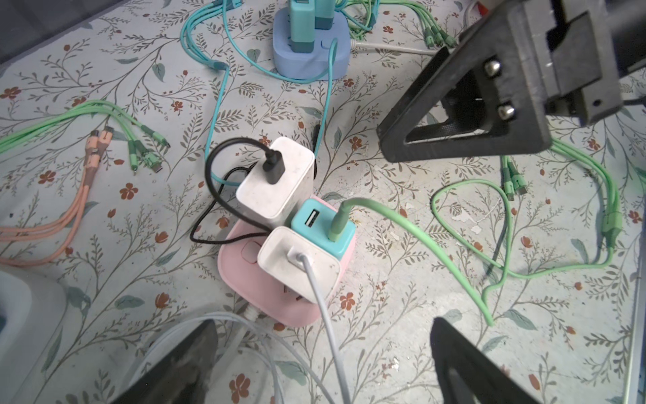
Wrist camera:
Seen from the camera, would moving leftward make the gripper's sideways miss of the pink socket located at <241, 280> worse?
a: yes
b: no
b
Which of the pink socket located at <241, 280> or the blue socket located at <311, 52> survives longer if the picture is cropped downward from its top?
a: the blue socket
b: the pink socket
b
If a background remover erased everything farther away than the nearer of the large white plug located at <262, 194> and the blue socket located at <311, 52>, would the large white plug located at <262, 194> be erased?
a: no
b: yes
a
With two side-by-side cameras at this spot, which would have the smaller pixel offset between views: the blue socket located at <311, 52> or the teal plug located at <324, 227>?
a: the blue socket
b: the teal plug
a
